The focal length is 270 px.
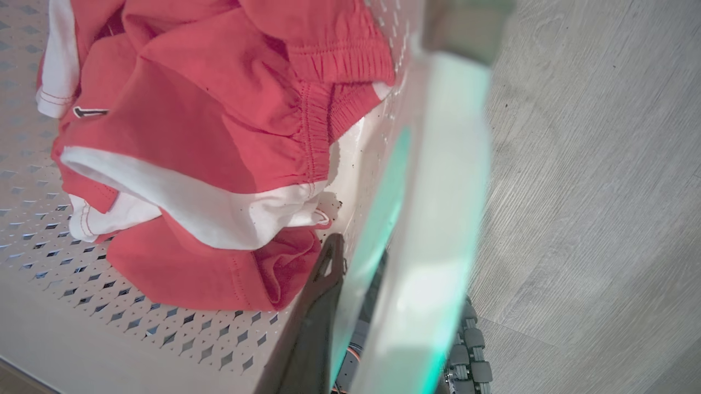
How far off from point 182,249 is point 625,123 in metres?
0.50

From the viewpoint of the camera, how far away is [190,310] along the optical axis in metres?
0.15

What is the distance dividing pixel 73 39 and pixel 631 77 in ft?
1.79

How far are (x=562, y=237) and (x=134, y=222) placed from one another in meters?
0.51

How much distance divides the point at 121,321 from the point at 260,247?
0.10 metres

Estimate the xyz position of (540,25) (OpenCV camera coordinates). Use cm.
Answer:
(24.1, -21.2, 32.4)

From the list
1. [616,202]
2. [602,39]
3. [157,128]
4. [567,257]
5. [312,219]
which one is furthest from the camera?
[567,257]

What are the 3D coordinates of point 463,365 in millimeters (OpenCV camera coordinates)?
(130, 191, 296)

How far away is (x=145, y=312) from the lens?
0.500 feet

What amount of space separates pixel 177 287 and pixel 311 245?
3.03 inches

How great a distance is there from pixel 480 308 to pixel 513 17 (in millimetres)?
437

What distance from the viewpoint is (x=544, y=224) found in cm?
39.3

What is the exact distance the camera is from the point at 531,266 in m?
0.42

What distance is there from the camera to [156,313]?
152 millimetres

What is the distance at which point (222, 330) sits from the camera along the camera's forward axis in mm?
158

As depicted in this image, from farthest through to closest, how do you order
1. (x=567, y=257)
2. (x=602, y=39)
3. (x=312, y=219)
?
(x=567, y=257), (x=602, y=39), (x=312, y=219)

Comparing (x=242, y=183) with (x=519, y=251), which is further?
(x=519, y=251)

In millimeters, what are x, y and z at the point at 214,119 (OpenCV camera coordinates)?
(-70, -40, 143)

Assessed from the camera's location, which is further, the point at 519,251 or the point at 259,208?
the point at 519,251

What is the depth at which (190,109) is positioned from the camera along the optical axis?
13.9 cm

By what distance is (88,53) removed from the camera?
0.490ft

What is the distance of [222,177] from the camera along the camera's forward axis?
0.465ft

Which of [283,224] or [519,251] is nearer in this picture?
[283,224]
